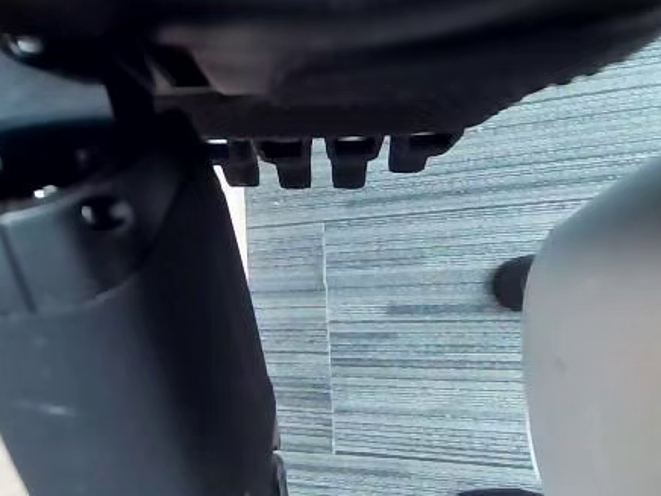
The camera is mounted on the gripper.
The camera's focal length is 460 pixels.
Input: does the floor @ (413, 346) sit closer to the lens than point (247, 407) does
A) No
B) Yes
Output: A) No
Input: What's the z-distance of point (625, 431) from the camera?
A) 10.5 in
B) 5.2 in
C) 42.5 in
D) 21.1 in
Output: B) 5.2 in
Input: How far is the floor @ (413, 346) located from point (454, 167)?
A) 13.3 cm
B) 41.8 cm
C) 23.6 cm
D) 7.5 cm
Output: C) 23.6 cm
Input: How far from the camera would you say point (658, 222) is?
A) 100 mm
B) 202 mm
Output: A) 100 mm
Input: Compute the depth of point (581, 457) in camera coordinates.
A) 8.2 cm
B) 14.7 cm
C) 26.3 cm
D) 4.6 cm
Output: B) 14.7 cm
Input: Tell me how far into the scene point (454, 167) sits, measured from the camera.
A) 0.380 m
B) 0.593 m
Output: B) 0.593 m
